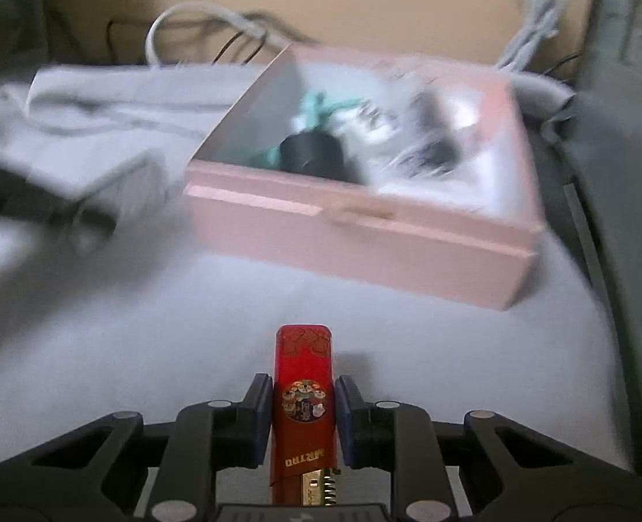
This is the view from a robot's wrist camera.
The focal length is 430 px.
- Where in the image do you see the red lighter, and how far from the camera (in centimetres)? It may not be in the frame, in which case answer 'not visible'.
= [303, 413], 13 cm
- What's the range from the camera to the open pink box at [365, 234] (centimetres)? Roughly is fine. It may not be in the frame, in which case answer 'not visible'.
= 23
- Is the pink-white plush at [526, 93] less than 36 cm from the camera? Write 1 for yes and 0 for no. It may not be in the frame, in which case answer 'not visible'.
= not visible
